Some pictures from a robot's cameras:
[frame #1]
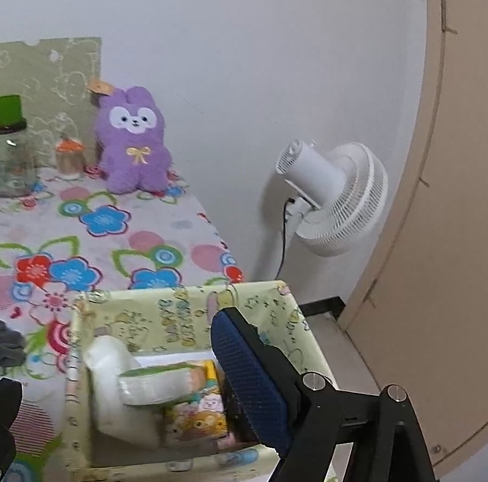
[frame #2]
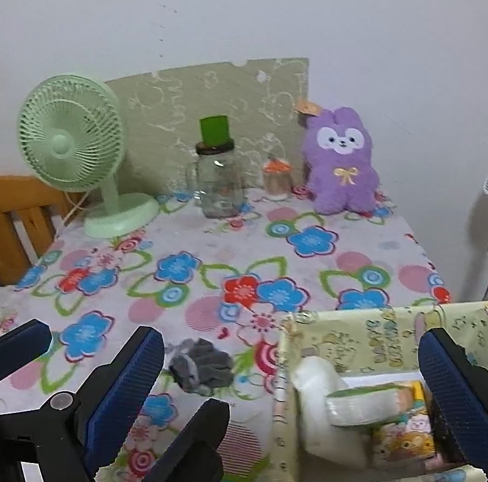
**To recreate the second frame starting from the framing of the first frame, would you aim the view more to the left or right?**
left

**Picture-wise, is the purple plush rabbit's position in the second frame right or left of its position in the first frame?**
right

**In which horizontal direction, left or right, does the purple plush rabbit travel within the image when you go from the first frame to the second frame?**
right

